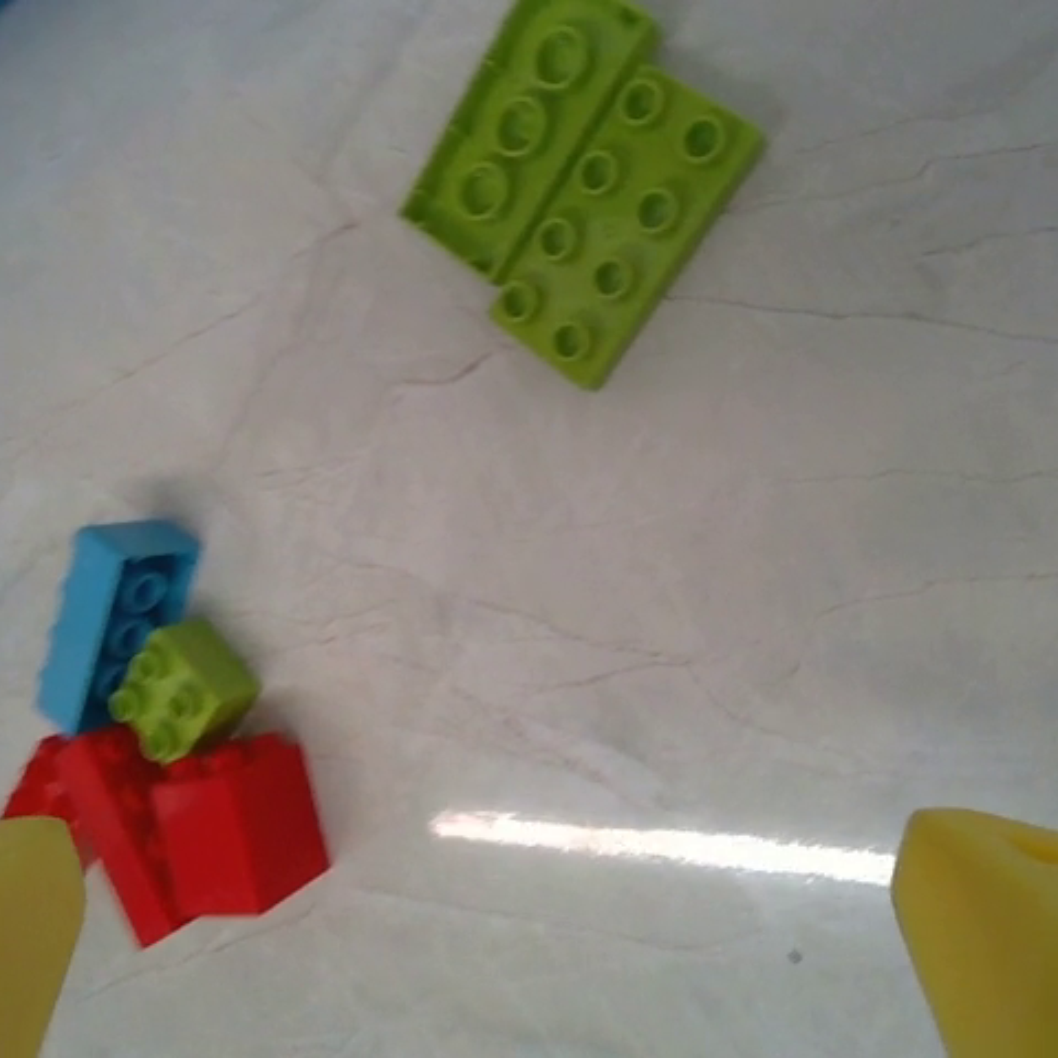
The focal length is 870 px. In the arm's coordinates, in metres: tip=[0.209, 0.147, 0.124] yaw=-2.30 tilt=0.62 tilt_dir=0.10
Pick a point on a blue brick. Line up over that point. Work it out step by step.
Blue brick: pixel (117, 618)
Spot straight below the gripper: (721, 661)
Gap right in the image ≈ -0.173 m
Gap up in the image ≈ 0.002 m
Image right, in the arm's axes = (cos(yaw), sin(yaw)) = (cos(-2.30), sin(-2.30)) = (-0.666, -0.746)
Image up, in the arm's axes = (-sin(yaw), cos(yaw)) = (0.746, -0.666)
Move = gap right × image right + gap up × image up = -0.173 × (-0.666, -0.746) + 0.002 × (0.746, -0.666) = (0.117, 0.128) m
New position = tip + move = (0.209, 0.147) + (0.117, 0.128) = (0.326, 0.275) m
Length of the move = √(0.117² + 0.128²) = 0.173 m
Lined up before the move (within 0.02 m)? 0.173 ≥ 0.02, so no
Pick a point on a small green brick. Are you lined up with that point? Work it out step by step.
Small green brick: pixel (184, 684)
Spot straight below the gripper: (721, 661)
Gap right in the image ≈ -0.150 m
Gap up in the image ≈ -0.016 m
Image right, in the arm's axes = (cos(yaw), sin(yaw)) = (cos(-2.30), sin(-2.30)) = (-0.666, -0.746)
Image up, in the arm's axes = (-sin(yaw), cos(yaw)) = (0.746, -0.666)
Move = gap right × image right + gap up × image up = -0.150 × (-0.666, -0.746) + (-0.016) × (0.746, -0.666) = (0.088, 0.123) m
New position = tip + move = (0.209, 0.147) + (0.088, 0.123) = (0.297, 0.270) m
Length of the move = √(0.088² + 0.123²) = 0.151 m
Lined up (within 0.02 m)? 0.151 ≥ 0.02, so no
